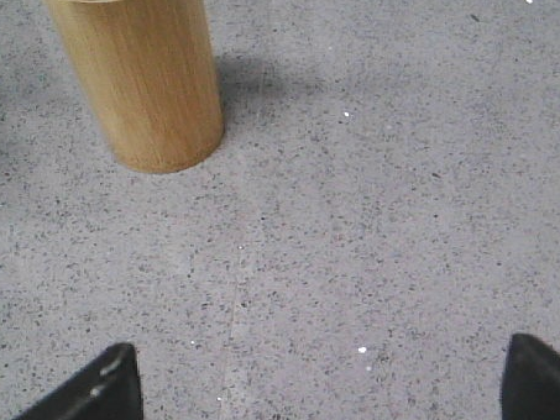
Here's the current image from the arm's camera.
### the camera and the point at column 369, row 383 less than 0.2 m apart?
no

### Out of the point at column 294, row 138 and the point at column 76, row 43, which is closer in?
the point at column 76, row 43

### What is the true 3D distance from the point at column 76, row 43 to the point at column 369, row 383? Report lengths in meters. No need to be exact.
0.23 m

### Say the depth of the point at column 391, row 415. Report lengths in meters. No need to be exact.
0.30 m

